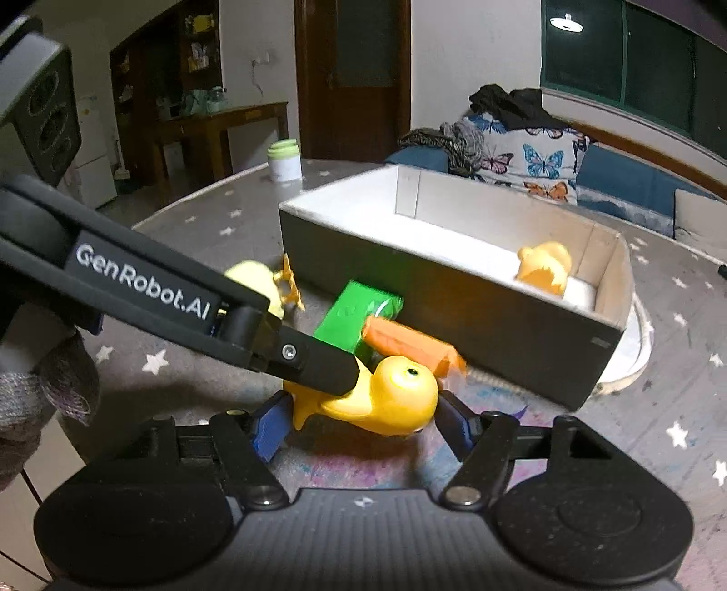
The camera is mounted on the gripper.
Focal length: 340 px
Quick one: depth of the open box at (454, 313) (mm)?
215 mm.

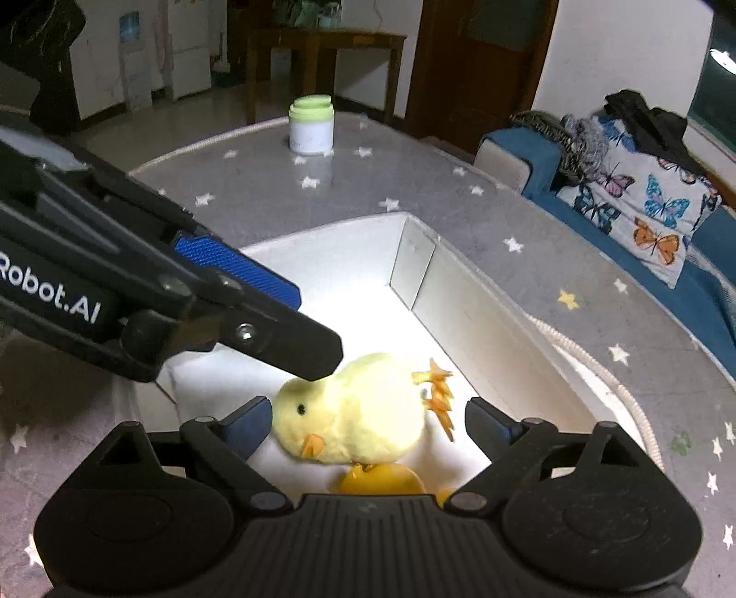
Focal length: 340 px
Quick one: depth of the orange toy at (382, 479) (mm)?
150 mm.

